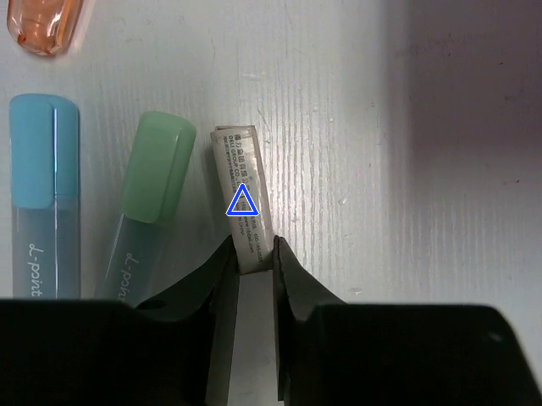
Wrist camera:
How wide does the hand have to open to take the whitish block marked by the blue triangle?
1.6 cm
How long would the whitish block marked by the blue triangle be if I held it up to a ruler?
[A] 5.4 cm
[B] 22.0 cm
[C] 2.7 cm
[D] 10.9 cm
A
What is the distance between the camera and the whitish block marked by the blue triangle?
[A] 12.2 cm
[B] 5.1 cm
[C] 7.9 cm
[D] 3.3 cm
A
